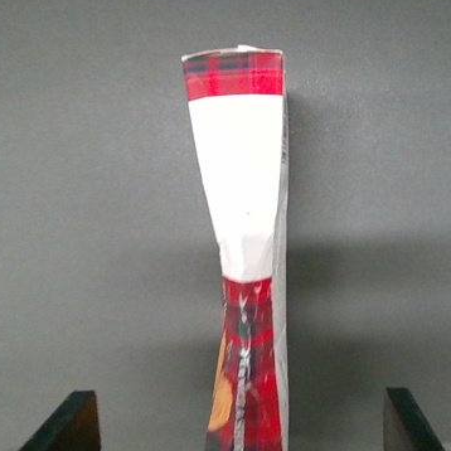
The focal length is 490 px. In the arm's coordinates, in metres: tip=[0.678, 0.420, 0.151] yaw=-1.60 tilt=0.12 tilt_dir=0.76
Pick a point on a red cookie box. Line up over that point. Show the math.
Red cookie box: pixel (241, 308)
Where the gripper would land: (251, 356)
Offset right in the picture ≈ -0.004 m
Offset up in the picture ≈ 0.020 m
Picture right, in the arm's axes = (cos(yaw), sin(yaw)) = (cos(-1.60), sin(-1.60)) = (-0.029, -1.000)
Picture up, in the arm's axes = (-sin(yaw), cos(yaw)) = (1.000, -0.029)
Move = offset right × picture right + offset up × picture up = -0.004 × (-0.029, -1.000) + 0.020 × (1.000, -0.029) = (0.020, 0.003) m
Target = tip + move = (0.678, 0.420) + (0.020, 0.003) = (0.698, 0.423) m
Distance to move = √(0.020² + 0.003²) = 0.02022 m
Already lined up (within 0.02 m)? 0.02022 ≥ 0.02, so no
